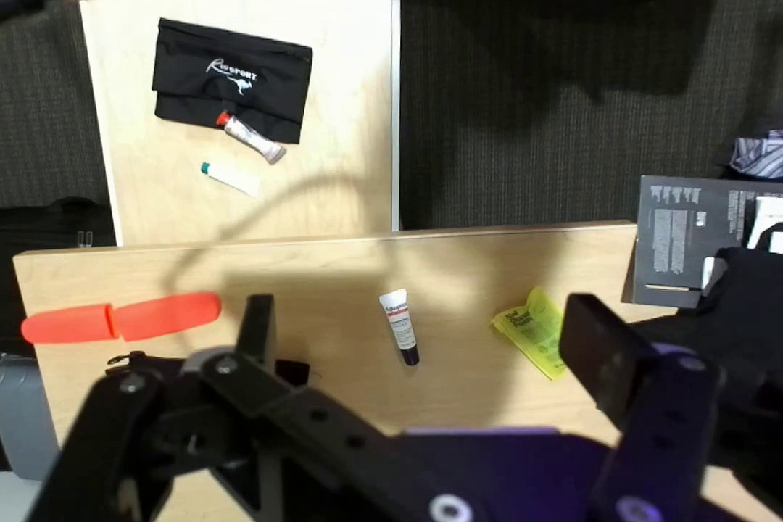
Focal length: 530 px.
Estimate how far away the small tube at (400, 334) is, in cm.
57.9
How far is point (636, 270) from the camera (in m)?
0.52
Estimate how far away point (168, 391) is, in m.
0.11
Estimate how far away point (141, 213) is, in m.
0.65
